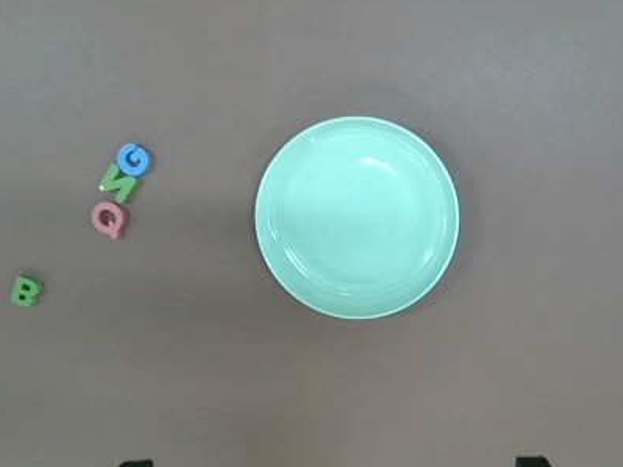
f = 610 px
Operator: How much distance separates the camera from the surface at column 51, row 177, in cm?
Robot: 66.3 cm.
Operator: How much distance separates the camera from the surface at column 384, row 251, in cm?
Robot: 61.8 cm.
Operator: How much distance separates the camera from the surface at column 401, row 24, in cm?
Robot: 58.4 cm.
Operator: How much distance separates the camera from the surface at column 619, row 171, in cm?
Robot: 57.2 cm.
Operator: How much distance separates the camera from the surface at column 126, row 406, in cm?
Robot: 69.3 cm.
